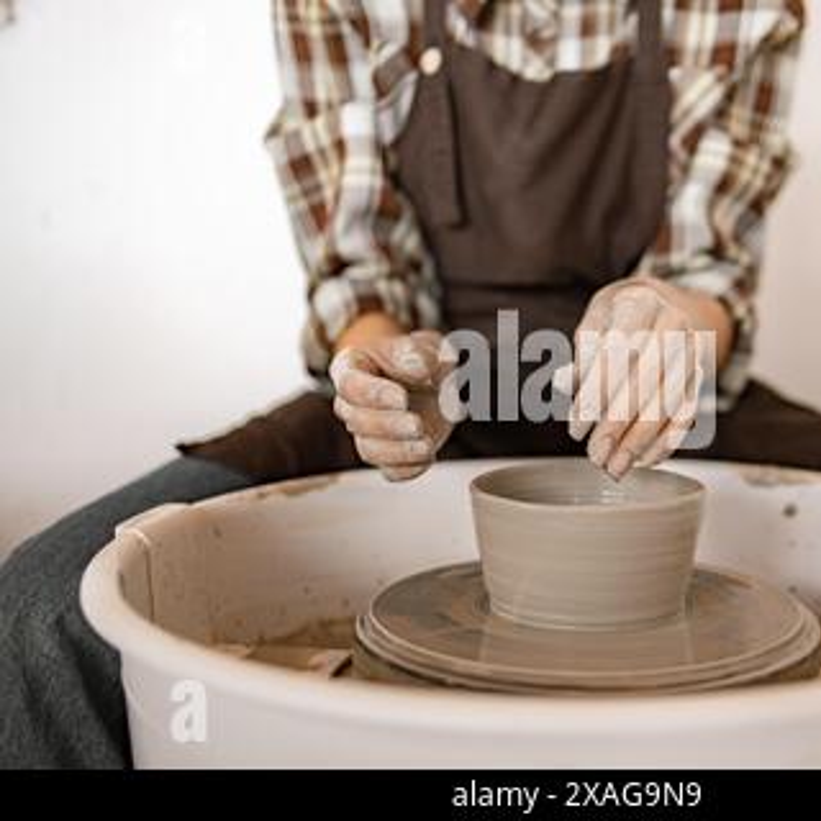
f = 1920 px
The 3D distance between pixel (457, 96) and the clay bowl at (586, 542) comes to 0.6 m.
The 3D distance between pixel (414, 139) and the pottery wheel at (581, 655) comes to 0.7 m.
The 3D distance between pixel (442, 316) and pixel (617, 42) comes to 0.3 m.
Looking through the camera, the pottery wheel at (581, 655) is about 1.2 m away.
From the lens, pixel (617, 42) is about 1.7 m away.
